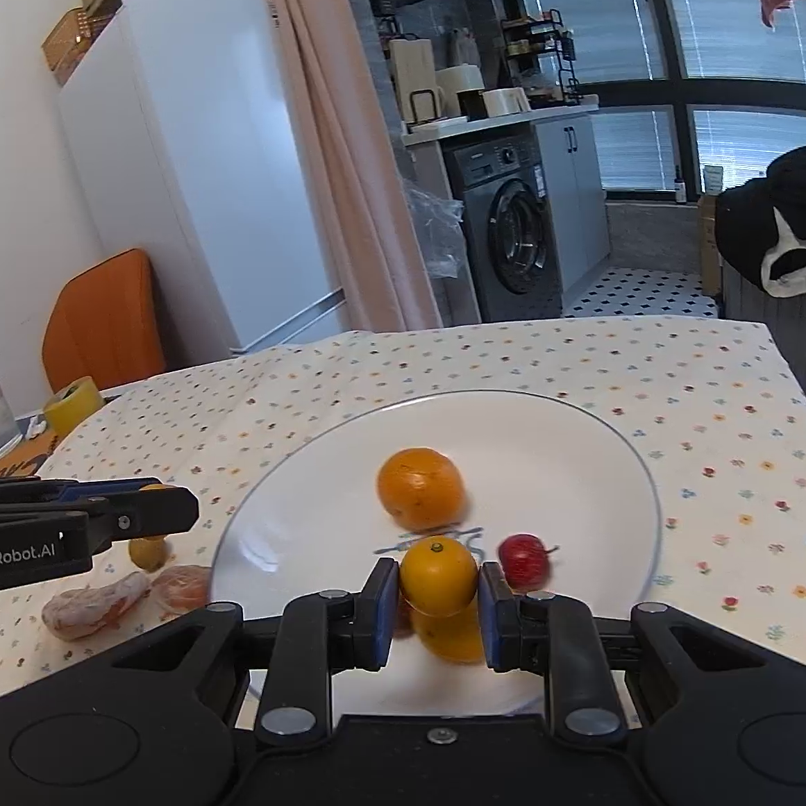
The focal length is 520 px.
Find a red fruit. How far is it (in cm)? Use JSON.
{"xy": [525, 561], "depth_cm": 20.7}
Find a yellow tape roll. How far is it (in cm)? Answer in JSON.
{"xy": [81, 398], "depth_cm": 51.2}
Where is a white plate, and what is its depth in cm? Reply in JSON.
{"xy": [548, 470], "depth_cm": 26.2}
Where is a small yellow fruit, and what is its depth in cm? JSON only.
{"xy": [147, 552], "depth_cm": 28.5}
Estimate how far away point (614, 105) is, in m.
2.095
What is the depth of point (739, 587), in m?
0.193
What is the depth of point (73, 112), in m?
0.846
